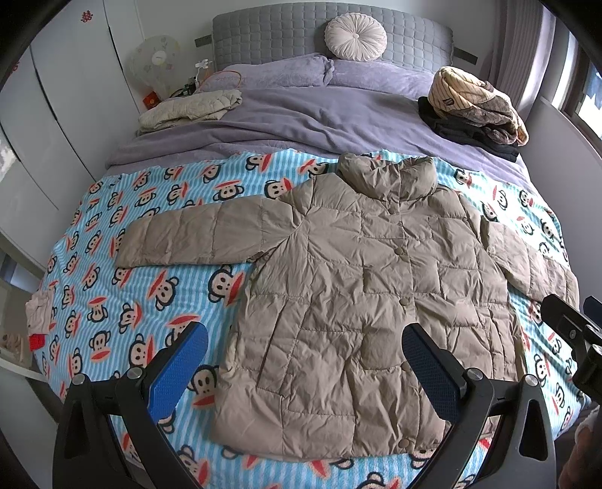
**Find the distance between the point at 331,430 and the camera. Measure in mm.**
223 millimetres

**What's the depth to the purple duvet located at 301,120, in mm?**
611 millimetres

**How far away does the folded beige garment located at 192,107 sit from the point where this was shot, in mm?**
645 millimetres

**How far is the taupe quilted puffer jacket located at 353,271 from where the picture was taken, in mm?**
336 millimetres

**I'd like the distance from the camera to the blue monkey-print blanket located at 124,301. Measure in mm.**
353 millimetres

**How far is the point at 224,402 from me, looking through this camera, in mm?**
246 millimetres

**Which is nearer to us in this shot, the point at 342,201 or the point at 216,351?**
The point at 216,351

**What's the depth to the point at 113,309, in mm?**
343 millimetres

